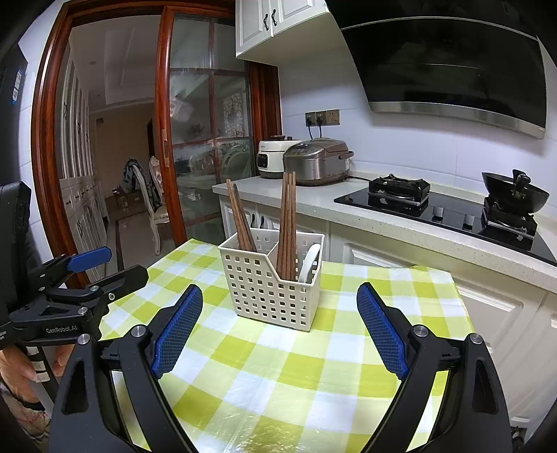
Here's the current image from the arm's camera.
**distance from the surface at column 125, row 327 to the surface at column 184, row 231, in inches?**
39.1 in

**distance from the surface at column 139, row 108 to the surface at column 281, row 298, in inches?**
226.5 in

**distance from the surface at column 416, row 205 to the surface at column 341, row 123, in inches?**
28.9 in

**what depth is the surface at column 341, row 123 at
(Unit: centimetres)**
111.5 cm

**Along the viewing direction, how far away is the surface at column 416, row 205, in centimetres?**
61.6 cm

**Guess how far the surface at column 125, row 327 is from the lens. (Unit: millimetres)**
324 mm

